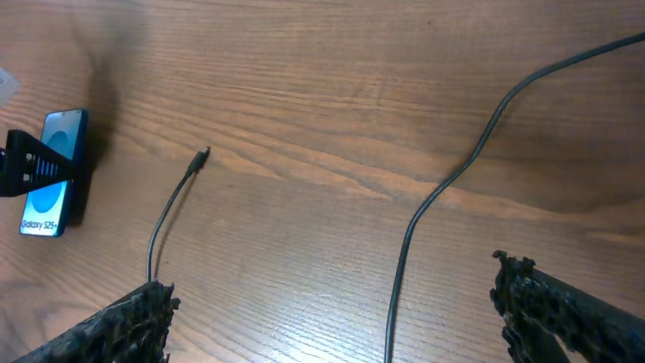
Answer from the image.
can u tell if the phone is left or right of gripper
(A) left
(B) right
(A) left
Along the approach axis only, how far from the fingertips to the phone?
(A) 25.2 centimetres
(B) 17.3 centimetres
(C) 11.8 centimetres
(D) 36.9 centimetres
(A) 25.2 centimetres
